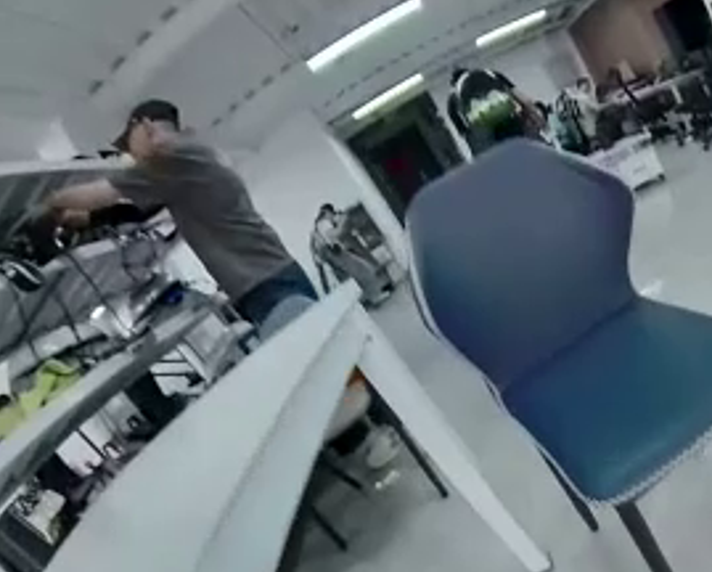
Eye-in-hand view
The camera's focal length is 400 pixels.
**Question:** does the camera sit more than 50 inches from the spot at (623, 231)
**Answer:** no

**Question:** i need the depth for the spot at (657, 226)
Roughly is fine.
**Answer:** 79 inches

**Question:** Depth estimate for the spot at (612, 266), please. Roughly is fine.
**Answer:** 26 inches

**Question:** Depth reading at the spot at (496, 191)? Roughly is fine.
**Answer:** 29 inches

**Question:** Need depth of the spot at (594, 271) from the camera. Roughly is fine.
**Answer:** 27 inches

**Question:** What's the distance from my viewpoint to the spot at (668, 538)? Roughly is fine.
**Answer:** 21 inches

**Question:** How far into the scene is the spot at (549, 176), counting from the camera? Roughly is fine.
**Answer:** 28 inches

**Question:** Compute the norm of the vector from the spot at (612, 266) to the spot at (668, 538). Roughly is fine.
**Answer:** 24 inches

